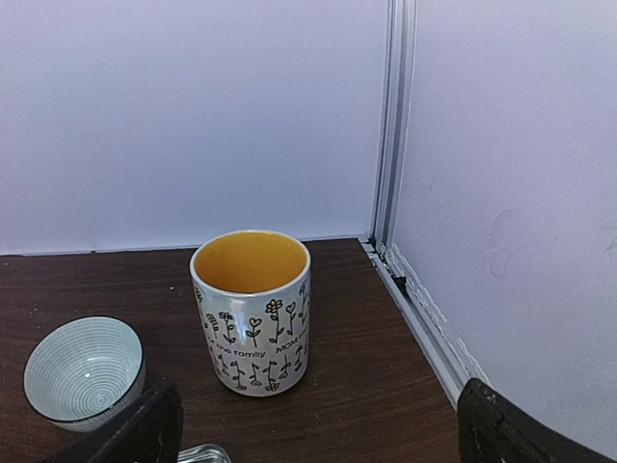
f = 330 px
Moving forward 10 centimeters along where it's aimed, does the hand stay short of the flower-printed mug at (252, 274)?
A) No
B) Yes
B) Yes
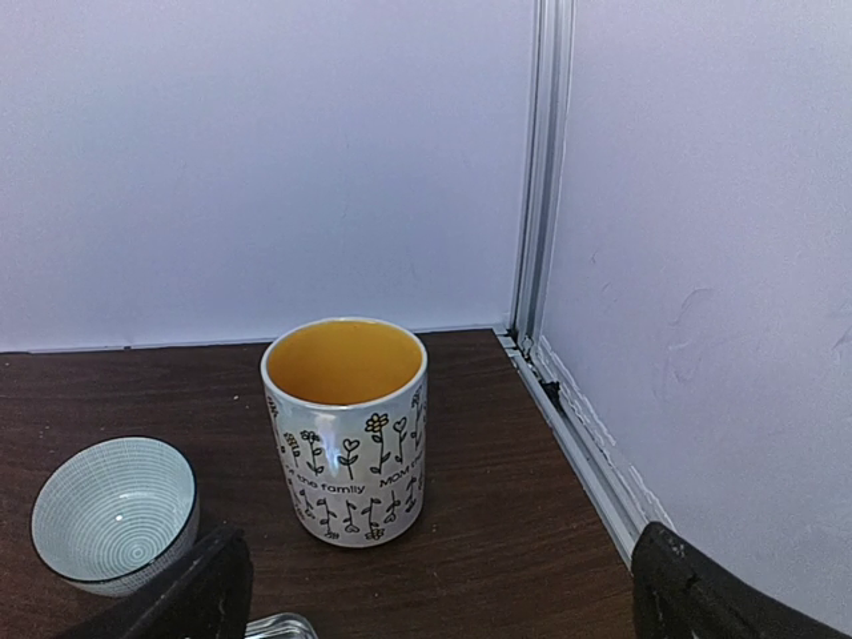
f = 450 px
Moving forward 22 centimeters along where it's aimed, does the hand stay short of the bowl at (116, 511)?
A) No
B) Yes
A) No
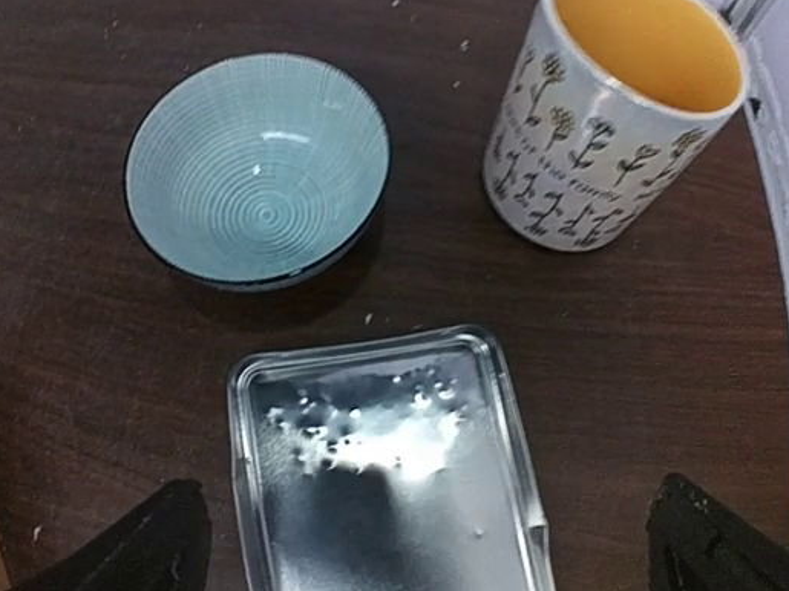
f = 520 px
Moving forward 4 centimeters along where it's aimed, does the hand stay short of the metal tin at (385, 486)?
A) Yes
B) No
A) Yes
